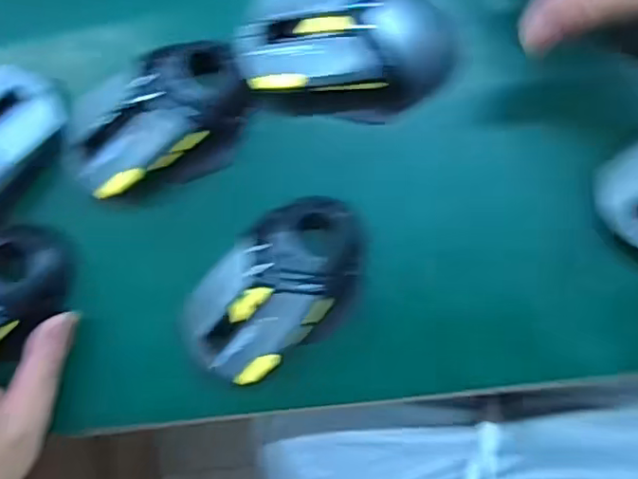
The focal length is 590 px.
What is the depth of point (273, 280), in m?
0.318
